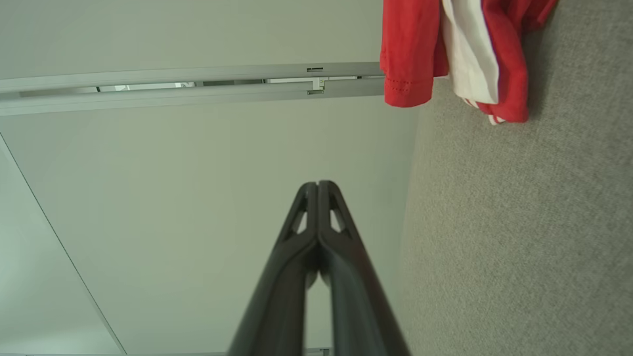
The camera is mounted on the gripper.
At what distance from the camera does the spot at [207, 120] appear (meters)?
0.674
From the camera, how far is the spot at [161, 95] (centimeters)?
53.5
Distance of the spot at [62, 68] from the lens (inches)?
23.1
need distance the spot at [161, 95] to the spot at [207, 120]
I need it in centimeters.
14.4
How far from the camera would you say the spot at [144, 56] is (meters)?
0.597
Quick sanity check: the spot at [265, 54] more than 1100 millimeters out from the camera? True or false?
False
